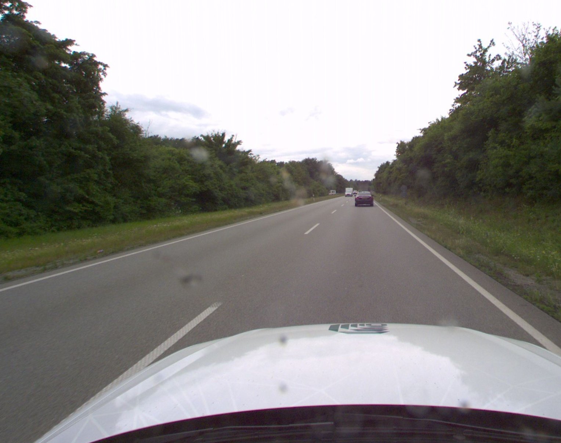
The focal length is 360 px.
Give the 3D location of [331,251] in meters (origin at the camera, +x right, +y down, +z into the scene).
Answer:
(1.35, 0.74, 9.00)

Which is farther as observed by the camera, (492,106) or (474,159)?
(474,159)

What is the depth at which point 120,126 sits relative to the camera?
29347 mm

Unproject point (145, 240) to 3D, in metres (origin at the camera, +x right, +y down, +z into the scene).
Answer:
(-4.31, 0.56, 13.28)

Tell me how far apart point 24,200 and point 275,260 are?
58.9 feet

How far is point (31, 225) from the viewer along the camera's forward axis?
20.5m

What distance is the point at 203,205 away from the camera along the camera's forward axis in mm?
40085

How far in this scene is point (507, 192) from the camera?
16399mm

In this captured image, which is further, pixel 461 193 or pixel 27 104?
pixel 461 193

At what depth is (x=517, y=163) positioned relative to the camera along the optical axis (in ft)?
46.5

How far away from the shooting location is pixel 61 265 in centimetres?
896

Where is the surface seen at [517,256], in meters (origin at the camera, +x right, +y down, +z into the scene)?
(5.12, 0.78, 6.92)

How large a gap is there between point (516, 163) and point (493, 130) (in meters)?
7.05

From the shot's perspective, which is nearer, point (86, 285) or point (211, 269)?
point (86, 285)

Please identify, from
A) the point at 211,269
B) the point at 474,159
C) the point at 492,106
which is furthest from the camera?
the point at 474,159

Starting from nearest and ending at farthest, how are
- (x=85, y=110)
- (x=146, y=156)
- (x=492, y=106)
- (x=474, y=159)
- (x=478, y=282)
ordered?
(x=478, y=282), (x=492, y=106), (x=474, y=159), (x=85, y=110), (x=146, y=156)

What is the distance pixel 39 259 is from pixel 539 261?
11117mm

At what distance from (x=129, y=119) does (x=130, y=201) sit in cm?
705

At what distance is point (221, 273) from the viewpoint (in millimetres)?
7164

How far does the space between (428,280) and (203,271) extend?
168 inches

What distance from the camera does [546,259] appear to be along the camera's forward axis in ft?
19.6

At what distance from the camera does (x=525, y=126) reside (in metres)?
12.6

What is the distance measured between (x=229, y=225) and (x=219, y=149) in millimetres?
40842
